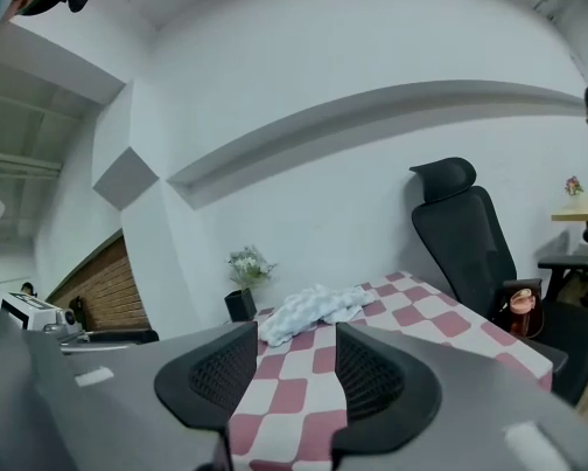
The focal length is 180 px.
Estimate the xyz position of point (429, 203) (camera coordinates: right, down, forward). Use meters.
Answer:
(0.513, -0.120, 0.564)

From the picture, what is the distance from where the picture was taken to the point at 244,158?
804 millimetres

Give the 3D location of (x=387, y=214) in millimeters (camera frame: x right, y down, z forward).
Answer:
(409, -92, 712)

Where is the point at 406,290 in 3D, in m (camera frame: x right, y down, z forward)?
(0.362, 0.176, 0.496)

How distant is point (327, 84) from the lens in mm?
571

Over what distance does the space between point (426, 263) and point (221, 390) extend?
89.1 cm

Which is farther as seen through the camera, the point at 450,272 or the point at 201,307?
the point at 201,307

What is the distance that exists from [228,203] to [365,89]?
2.596 ft

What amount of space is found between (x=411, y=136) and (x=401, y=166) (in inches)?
6.68

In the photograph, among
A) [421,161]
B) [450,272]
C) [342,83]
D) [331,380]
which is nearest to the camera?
[331,380]

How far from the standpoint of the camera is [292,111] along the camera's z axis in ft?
1.964

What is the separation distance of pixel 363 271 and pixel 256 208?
567mm

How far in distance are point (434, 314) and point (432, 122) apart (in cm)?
88.1

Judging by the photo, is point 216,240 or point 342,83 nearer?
point 342,83

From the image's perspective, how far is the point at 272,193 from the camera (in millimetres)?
793

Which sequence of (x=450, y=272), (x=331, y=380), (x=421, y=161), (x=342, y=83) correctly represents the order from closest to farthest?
(x=331, y=380) → (x=450, y=272) → (x=342, y=83) → (x=421, y=161)

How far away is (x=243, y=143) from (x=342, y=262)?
0.675 metres

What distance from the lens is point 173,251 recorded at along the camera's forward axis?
2.242ft

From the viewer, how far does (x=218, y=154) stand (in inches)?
27.86

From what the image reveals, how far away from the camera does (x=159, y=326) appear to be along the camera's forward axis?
0.740m

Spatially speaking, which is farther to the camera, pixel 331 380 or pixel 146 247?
pixel 146 247

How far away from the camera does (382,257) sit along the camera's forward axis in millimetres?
722

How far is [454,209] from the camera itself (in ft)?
1.821
